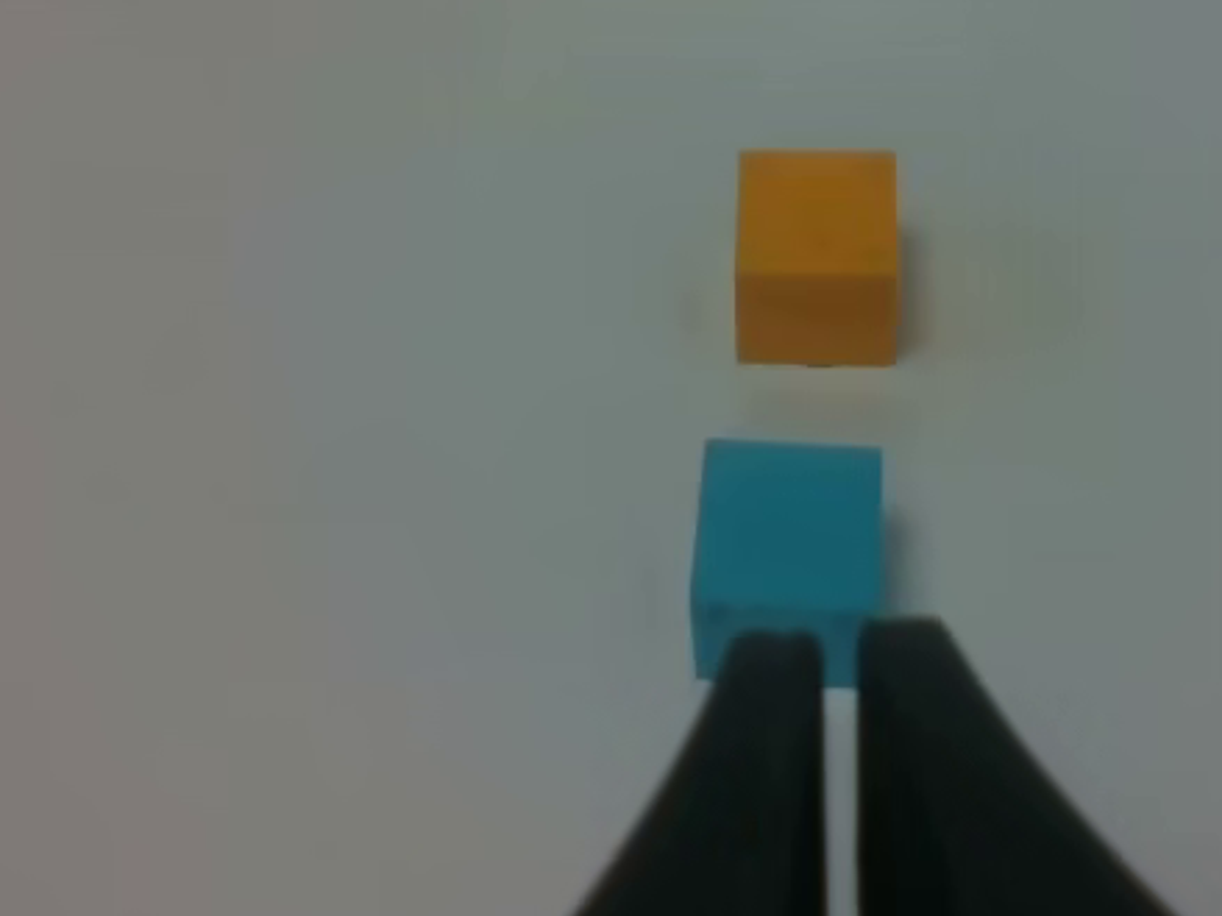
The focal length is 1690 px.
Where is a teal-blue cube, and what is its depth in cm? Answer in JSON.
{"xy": [791, 538], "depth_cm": 37.1}
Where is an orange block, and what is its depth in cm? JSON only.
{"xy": [814, 210], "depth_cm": 42.6}
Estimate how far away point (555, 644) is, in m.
0.394
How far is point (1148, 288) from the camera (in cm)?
45.8
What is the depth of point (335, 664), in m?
0.390
